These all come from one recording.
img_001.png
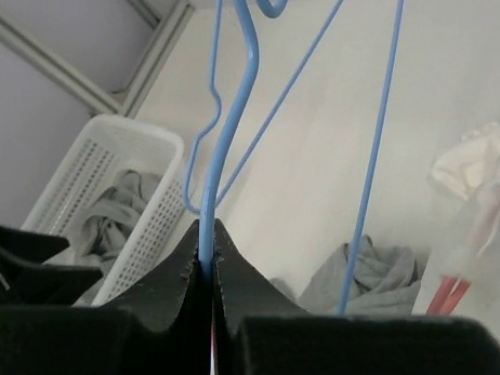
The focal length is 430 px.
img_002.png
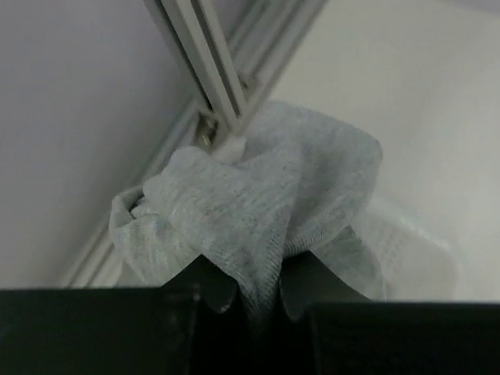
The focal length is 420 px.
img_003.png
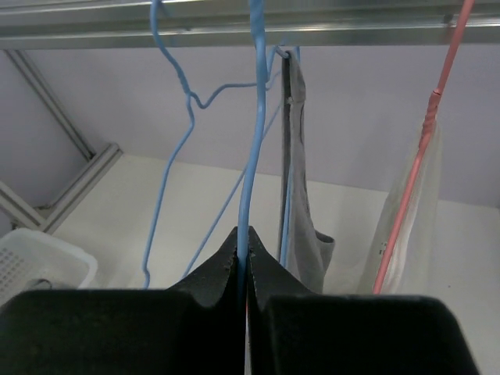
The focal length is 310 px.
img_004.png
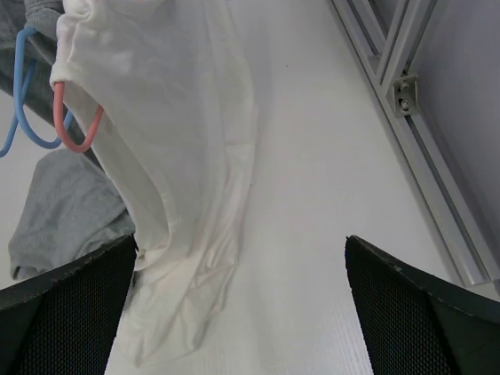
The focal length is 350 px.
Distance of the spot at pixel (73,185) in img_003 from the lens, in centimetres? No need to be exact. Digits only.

82

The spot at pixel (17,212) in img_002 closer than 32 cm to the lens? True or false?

false

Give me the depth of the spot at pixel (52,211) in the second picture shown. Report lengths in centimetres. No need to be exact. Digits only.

47

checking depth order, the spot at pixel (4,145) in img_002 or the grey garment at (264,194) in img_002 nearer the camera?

grey garment at (264,194) in img_002

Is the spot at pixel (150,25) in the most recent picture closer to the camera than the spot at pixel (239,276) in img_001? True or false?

false

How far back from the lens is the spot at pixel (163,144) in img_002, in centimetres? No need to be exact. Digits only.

56

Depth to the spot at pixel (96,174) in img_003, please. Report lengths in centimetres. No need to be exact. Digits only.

87

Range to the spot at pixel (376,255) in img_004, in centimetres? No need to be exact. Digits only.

12

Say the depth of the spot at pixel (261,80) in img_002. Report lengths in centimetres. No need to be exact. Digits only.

53

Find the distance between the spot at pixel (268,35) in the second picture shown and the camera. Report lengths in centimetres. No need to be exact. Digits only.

56

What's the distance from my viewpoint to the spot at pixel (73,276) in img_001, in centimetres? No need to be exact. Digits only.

40

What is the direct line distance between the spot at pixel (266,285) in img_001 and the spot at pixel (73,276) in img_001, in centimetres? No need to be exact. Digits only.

36

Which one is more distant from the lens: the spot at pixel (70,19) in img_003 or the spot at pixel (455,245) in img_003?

spot at pixel (455,245) in img_003

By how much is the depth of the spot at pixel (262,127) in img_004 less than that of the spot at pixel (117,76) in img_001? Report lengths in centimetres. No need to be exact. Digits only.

41

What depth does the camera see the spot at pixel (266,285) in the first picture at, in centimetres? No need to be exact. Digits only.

9

